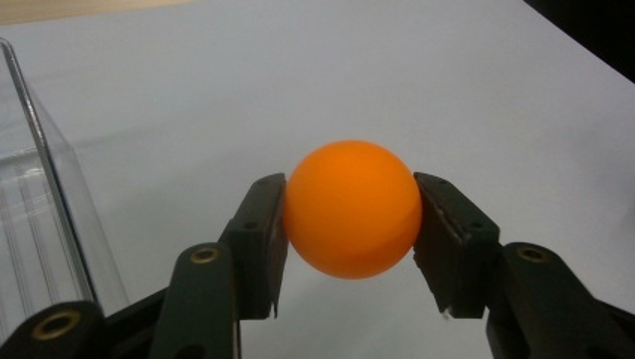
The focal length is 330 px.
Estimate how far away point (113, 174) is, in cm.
19.5
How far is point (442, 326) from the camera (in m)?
0.20
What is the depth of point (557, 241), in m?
0.25
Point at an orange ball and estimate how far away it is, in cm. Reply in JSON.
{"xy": [354, 210], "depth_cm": 7.3}
